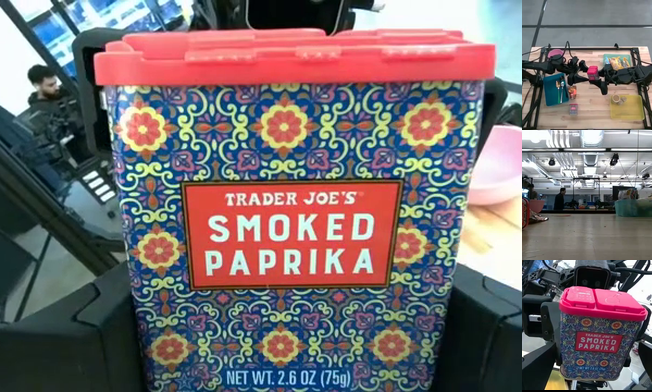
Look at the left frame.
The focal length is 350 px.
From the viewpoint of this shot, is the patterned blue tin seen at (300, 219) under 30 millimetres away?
no
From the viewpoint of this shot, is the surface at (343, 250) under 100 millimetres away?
yes
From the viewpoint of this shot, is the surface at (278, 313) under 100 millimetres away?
yes
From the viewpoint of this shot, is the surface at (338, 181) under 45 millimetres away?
no
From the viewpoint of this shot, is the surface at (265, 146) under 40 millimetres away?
no
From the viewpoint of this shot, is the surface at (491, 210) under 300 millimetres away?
no
